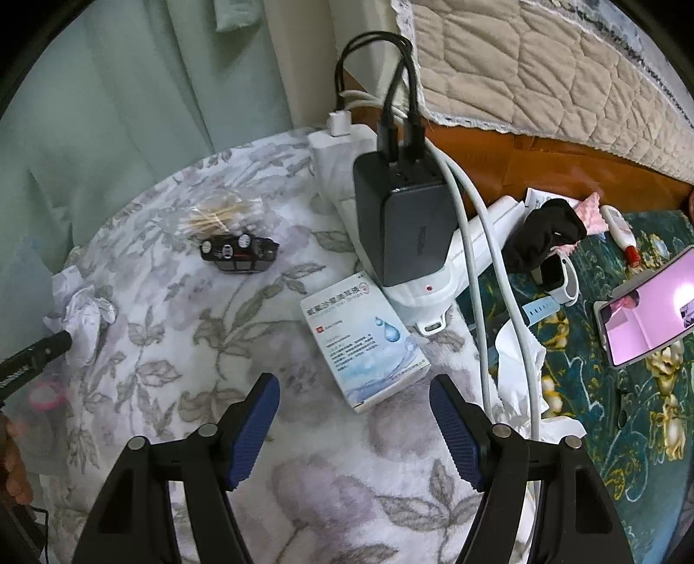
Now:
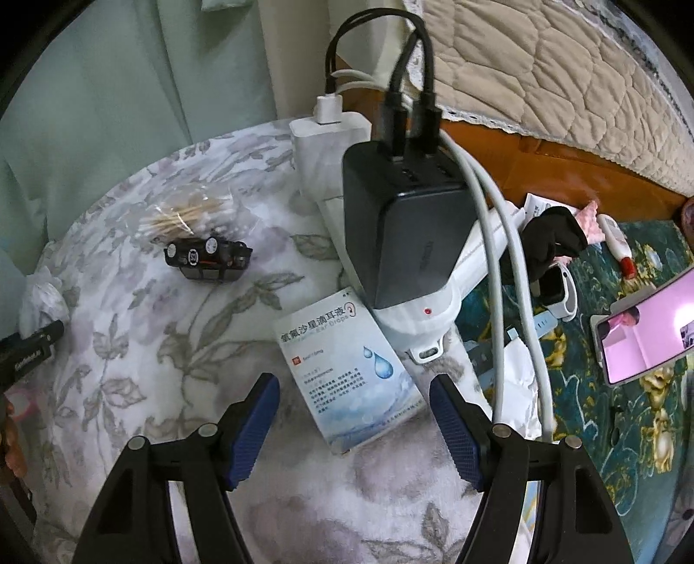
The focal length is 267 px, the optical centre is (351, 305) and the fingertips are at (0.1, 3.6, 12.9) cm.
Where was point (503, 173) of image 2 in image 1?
[501, 170]
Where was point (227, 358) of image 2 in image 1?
[259, 336]
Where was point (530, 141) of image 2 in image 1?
[524, 139]
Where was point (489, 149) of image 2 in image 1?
[486, 149]
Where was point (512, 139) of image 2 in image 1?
[506, 138]
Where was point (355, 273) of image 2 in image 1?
[368, 260]
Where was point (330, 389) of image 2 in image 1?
[348, 351]
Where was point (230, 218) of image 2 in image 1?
[259, 218]
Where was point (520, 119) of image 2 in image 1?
[511, 119]
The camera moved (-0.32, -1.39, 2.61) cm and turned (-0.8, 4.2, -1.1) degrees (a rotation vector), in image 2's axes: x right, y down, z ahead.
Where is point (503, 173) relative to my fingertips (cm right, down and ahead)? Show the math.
Match in image 1: (501, 170)
Lens distortion: too large to triangulate
Estimated depth ≈ 20.3 cm
Right of the camera ≈ 14.6 cm
Down from the camera ≈ -12.7 cm
Offset = (right, down, depth) − fingertips = (14.6, -12.7, 20.3) − (0.1, 3.6, 12.9) = (14.5, -16.3, 7.4) cm
Would closing now pinch that exact spot? no
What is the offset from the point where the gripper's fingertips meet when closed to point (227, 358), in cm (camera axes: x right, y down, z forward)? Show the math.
Match in image 1: (259, 336)
Lens distortion: too large to triangulate
Estimated depth ≈ 14.4 cm
Right of the camera ≈ -7.3 cm
Down from the camera ≈ 3.1 cm
Offset = (right, down, depth) − fingertips = (-7.3, 3.1, 14.4) − (0.1, 3.6, 12.9) = (-7.4, -0.5, 1.5) cm
Would closing now pinch that exact spot? no
